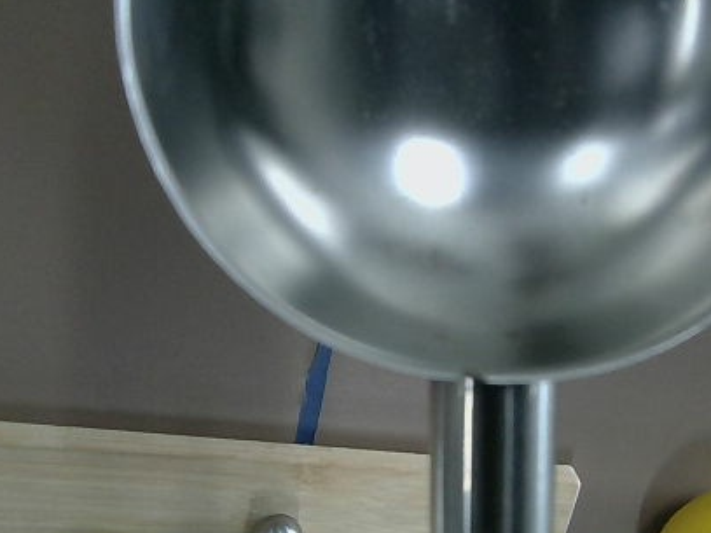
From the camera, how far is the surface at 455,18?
The distance between the camera and the surface at 455,18 comes out to 5.5 inches.
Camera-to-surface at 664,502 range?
The range from the camera to the surface at 664,502 is 17.9 inches.
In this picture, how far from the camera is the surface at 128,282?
The z-distance from the camera to the surface at 128,282 is 14.8 inches.
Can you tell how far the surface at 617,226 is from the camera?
In this image, the depth of the surface at 617,226 is roughly 5.3 inches.
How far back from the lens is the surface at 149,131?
The surface at 149,131 sits 4.7 inches from the camera.
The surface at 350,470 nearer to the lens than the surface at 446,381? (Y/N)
N
